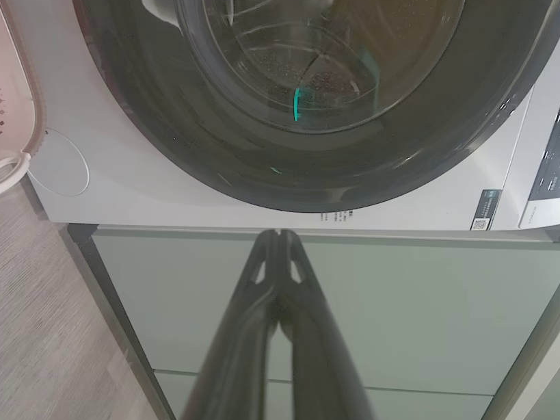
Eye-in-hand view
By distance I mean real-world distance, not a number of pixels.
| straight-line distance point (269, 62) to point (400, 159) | 20.4 centimetres |
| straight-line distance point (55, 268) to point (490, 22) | 77.9 centimetres |
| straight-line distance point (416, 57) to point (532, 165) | 21.7 centimetres |
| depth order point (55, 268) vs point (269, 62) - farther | point (55, 268) |
